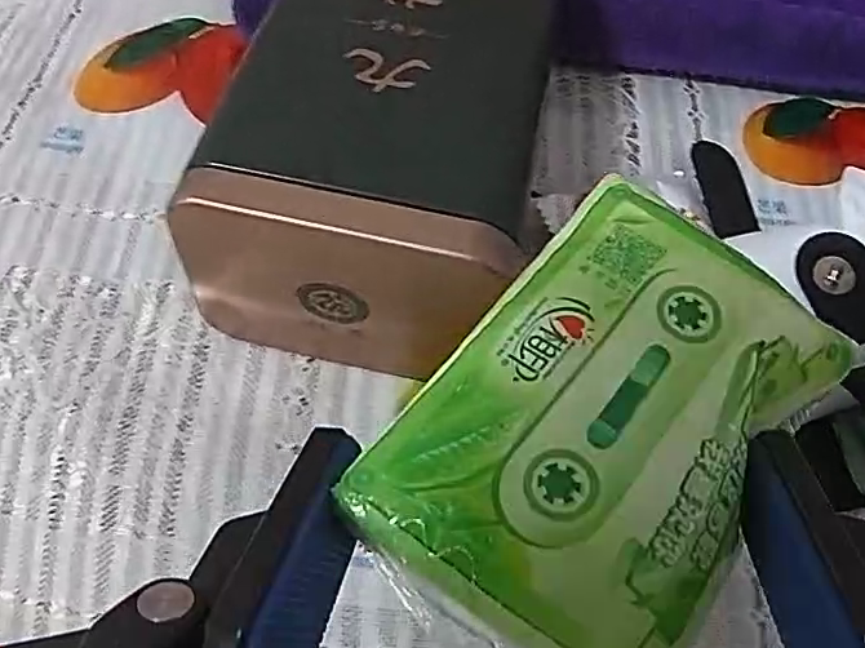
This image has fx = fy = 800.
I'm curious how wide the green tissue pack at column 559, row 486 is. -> around 4.9 cm
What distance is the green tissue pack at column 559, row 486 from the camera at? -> around 10.2 cm
